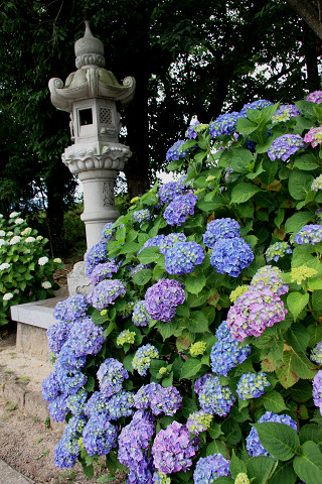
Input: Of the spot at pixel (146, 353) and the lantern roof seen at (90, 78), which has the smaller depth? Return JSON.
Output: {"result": "spot at pixel (146, 353)"}
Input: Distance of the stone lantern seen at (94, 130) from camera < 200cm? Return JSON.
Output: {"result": false}
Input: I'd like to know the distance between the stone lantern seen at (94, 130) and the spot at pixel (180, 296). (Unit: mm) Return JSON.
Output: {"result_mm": 2272}
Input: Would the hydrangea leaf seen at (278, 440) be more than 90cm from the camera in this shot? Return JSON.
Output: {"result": true}
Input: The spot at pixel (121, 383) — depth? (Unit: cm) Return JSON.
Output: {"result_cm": 214.5}
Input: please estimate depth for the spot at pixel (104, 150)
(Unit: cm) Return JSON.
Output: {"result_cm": 383.5}
